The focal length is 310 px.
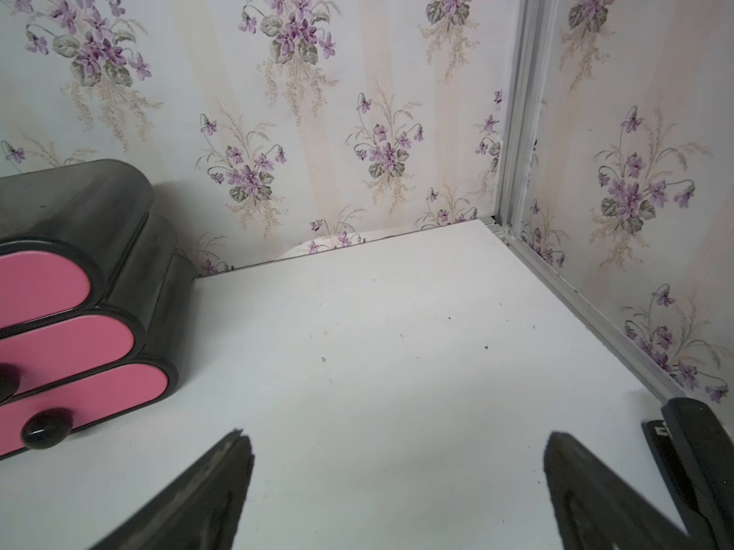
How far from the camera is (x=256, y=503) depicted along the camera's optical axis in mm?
253

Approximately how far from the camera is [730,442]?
0.194 metres

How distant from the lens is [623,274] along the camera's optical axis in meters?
0.360

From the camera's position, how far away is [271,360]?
0.364 metres

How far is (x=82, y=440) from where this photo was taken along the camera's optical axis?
0.318 meters

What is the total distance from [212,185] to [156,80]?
5.22 inches

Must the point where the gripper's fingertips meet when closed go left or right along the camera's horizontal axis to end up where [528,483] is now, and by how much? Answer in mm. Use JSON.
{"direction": "right", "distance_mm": 118}

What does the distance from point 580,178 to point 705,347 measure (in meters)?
0.230

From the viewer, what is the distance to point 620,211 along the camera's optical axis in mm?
350

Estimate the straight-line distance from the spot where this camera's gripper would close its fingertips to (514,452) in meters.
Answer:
0.212

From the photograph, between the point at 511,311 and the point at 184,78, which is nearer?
the point at 511,311

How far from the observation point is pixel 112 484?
28.1cm

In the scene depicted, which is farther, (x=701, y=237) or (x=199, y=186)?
(x=199, y=186)

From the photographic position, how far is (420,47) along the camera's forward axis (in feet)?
1.470

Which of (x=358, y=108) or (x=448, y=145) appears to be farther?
(x=448, y=145)

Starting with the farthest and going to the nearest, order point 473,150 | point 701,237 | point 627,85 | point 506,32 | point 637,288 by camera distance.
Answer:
point 473,150, point 506,32, point 637,288, point 627,85, point 701,237

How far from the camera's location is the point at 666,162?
0.957 feet

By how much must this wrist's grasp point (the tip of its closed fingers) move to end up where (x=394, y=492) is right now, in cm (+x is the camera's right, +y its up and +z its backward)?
(1.4, -11.0, -14.8)

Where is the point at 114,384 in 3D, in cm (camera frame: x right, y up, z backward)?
(-23.4, -9.6, -31.0)

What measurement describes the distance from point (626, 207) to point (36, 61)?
2.327 feet

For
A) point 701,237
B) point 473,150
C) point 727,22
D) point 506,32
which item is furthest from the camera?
point 473,150

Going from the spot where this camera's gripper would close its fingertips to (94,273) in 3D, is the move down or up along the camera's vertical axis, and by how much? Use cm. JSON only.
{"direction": "up", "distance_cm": 5.1}

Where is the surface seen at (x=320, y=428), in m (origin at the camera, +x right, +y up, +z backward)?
(-0.041, -0.133, -0.292)

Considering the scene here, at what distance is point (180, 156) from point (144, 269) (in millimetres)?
197

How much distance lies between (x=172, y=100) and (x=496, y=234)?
53.2 cm

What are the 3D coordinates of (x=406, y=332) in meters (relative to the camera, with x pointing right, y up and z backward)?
(0.050, -0.064, -0.367)

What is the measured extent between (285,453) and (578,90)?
519 mm
